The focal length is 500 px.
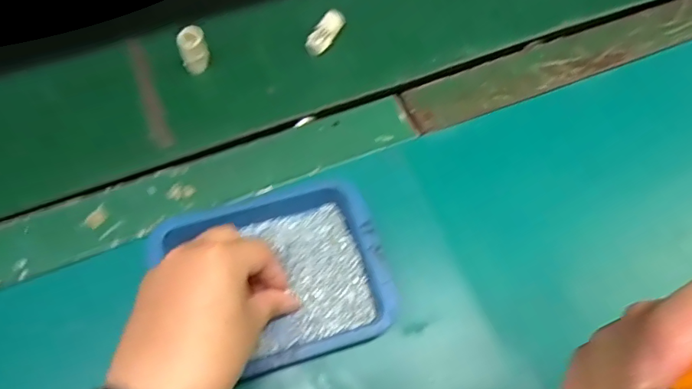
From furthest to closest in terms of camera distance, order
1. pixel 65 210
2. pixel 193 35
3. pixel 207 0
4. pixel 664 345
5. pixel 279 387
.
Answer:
pixel 207 0
pixel 193 35
pixel 65 210
pixel 279 387
pixel 664 345

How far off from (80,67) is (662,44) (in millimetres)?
562

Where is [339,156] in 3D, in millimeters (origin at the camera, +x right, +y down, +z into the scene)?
(-5, -31, 410)

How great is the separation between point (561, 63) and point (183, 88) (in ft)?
1.15

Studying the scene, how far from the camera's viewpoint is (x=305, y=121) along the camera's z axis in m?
0.45

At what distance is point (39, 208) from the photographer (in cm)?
38.2

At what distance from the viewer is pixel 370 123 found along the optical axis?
429mm

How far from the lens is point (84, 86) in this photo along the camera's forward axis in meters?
0.48

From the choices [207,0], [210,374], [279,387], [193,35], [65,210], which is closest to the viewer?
[210,374]

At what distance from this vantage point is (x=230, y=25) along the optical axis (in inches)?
18.92

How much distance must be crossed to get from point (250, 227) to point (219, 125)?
117mm

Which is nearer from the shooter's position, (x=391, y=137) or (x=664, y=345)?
(x=664, y=345)

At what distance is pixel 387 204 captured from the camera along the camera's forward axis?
40.0cm

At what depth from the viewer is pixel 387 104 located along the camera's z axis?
1.444ft

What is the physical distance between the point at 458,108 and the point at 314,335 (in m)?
0.23

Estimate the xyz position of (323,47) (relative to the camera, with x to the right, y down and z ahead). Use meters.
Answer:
(-0.021, -0.137, 0.466)

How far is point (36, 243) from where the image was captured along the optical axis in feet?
1.20

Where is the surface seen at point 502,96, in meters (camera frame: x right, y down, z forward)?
(0.140, -0.087, 0.445)

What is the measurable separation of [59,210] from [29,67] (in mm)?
188

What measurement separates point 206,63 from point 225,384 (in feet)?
0.97

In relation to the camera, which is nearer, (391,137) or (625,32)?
(391,137)

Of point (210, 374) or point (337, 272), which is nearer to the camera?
point (210, 374)

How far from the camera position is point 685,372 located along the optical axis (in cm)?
14.1
